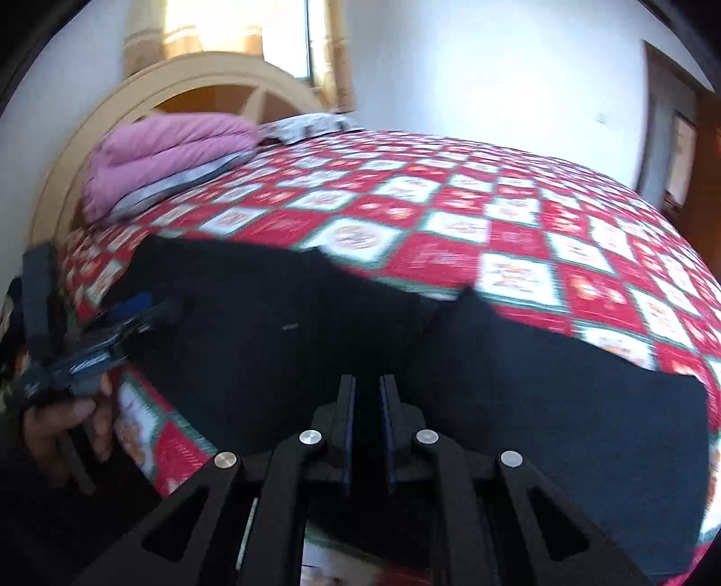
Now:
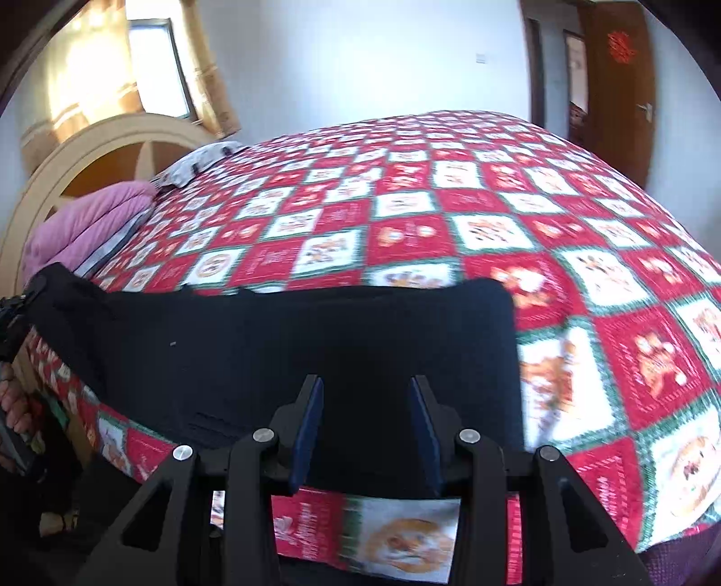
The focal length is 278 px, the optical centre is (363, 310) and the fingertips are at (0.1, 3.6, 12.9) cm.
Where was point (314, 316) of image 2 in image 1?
[550, 367]
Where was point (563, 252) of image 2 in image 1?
[710, 361]
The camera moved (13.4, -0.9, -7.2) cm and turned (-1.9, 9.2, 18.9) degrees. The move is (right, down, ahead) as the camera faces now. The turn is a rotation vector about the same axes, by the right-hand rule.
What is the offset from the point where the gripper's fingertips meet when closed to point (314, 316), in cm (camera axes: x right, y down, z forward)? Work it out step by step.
Same point in image 1: (550, 367)
Lens distortion: too large to triangulate
Estimated depth ≈ 22.5 cm
Right of the camera = (x − centre x) × depth ÷ focal length = (314 − 363) × 22.5 ÷ 278 = -4.0 cm
Down from the camera = (y − centre y) × depth ÷ focal length = (316 − 310) × 22.5 ÷ 278 = 0.5 cm
Offset = (right, down, depth) − fingertips = (-4.0, 0.5, 22.5) − (0.1, 3.6, 12.9) = (-4.1, -3.1, 9.6) cm
Between the fingers? no
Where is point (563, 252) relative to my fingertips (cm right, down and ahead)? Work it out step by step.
Same point in image 1: (710, 361)
Lens distortion: too large to triangulate
Estimated depth ≈ 22.3 cm
Right of the camera ≈ 20.2 cm
Down from the camera ≈ -5.9 cm
Offset = (right, down, depth) − fingertips = (20.2, -5.9, 22.3) − (0.1, 3.6, 12.9) = (20.1, -9.5, 9.4) cm
Between the fingers? no
